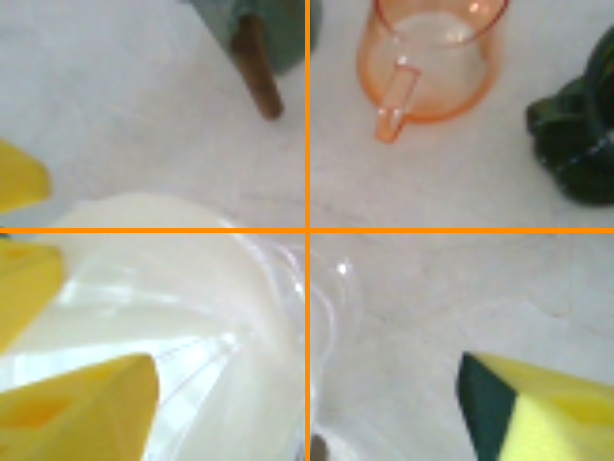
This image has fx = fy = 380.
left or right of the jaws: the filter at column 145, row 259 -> Left
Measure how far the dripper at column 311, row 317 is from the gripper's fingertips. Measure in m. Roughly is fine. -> 0.20 meters
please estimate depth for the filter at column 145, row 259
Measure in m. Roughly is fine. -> 0.23 meters
